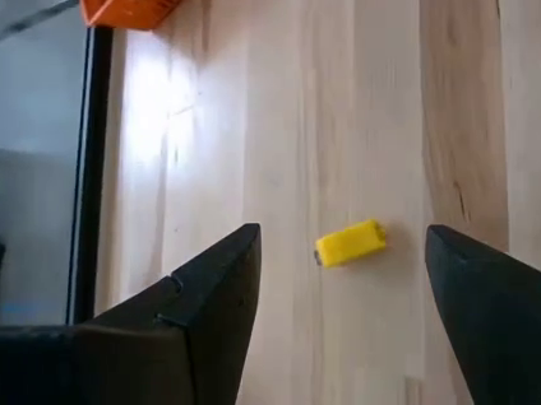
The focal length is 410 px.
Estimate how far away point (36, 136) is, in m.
2.242
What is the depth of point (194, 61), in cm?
35.4
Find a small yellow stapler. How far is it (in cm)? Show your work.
Pixel: (350, 242)
Edges: (316, 256), (384, 230)
Apparent size = sqrt((384 - 316)^2 + (256 - 230)^2) = 73 px
Real size ≈ 4.2 cm
Depth = focal length * real size / apparent size = 410 * 4.2 / 73 = 23.6 cm
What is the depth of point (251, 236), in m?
0.098
